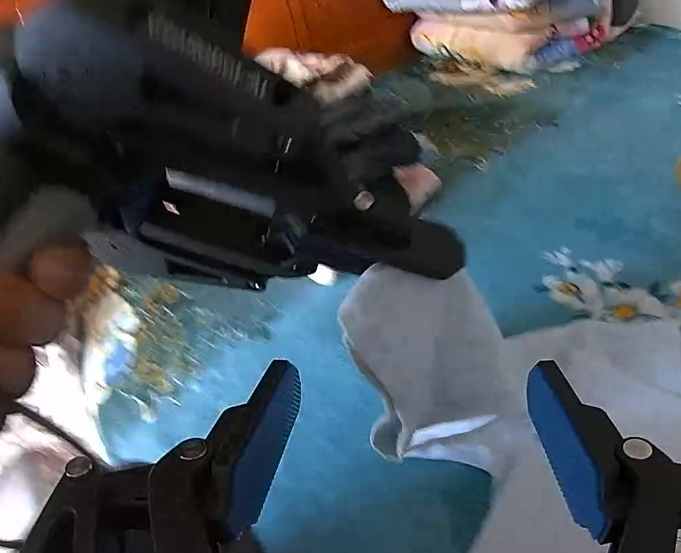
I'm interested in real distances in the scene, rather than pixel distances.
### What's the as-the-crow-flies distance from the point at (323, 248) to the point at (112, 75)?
8.2 cm

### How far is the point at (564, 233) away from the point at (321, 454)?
35.9 cm

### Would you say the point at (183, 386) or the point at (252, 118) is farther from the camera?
The point at (183, 386)

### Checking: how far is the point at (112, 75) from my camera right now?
7.8 cm

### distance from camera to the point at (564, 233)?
43.1 cm

